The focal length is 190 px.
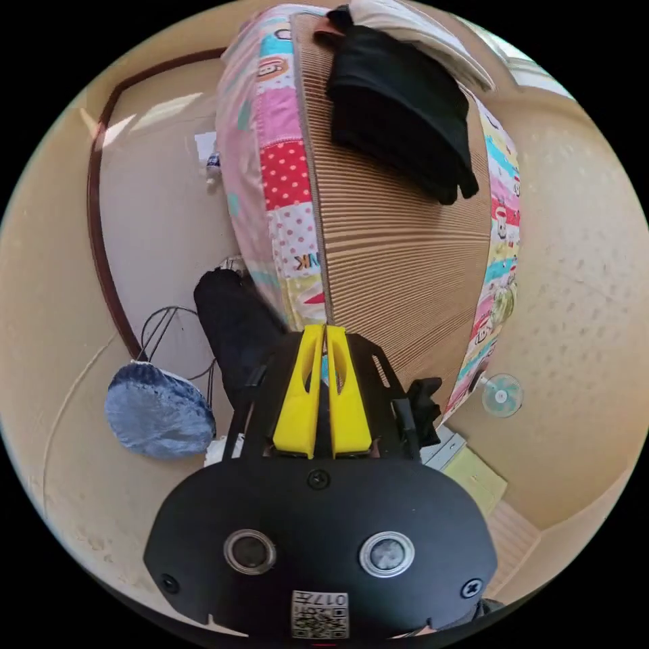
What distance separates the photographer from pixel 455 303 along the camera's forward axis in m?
0.622

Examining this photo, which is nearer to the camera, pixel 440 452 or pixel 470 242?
pixel 470 242

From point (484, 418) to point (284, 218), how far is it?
2456mm

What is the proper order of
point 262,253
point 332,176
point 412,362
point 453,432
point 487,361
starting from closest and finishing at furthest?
point 332,176 < point 262,253 < point 412,362 < point 487,361 < point 453,432

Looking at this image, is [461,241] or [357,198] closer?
[357,198]

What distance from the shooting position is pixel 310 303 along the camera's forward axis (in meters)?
0.361

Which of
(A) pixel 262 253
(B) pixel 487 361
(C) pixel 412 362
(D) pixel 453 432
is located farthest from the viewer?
(D) pixel 453 432

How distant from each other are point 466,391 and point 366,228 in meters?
1.631

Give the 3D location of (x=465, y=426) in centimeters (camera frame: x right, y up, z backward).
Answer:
(168.5, -115.6, -178.1)

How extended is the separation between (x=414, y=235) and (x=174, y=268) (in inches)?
39.45

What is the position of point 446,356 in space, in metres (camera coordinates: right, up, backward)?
(0.532, -0.112, -0.748)

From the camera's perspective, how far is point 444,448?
176.2 centimetres

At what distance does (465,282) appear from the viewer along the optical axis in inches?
23.86

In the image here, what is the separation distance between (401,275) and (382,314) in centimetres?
10.4

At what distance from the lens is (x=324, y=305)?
366 millimetres

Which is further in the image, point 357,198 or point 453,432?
point 453,432

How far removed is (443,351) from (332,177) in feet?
2.430

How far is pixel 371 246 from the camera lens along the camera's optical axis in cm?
35.6

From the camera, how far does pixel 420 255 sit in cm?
43.5

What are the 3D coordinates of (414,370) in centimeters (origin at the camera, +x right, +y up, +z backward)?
(31.2, -14.1, -63.5)

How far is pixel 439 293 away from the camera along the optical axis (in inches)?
21.29

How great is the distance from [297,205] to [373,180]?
0.552ft

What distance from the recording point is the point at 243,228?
427 mm
